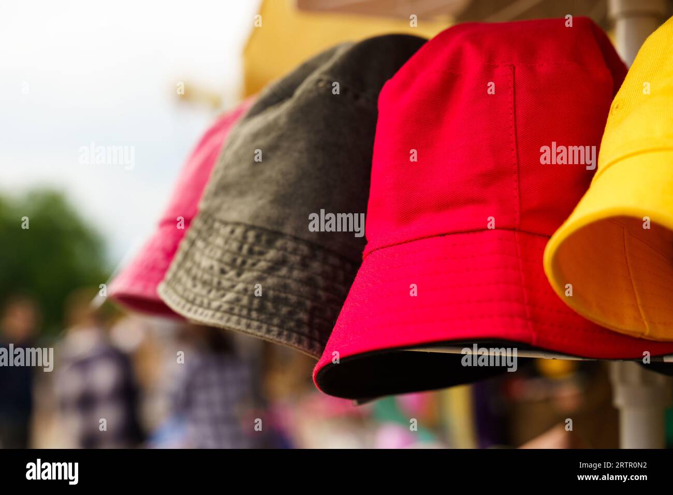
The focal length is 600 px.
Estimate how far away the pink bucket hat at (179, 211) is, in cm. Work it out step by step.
Edges: (242, 102), (169, 317)
Real size ≈ 34.8 cm
Size in the image = sqrt((242 - 169)^2 + (317 - 102)^2) = 227 px
Depth = focal length * real size / size in the image = 600 * 34.8 / 227 = 92.0 cm
